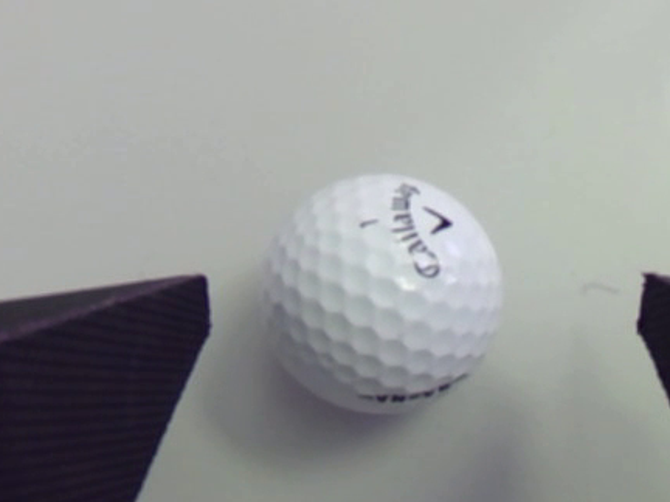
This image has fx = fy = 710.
Out of the spot at (x=557, y=160) and the white golf ball at (x=383, y=292), the one further from the camera is the spot at (x=557, y=160).
Of the two, the spot at (x=194, y=456) and the spot at (x=137, y=44), the farther is the spot at (x=137, y=44).
The spot at (x=504, y=219) and the white golf ball at (x=383, y=292) are 5.2 centimeters apart.
Ranking the spot at (x=616, y=493) and the spot at (x=117, y=360) by depth, the farther comes out as the spot at (x=616, y=493).
A string stretched from the spot at (x=557, y=160) to the spot at (x=591, y=191) would measure 1.1 centimeters.
In camera coordinates, the spot at (x=504, y=219) has a depth of 15.0 centimeters.
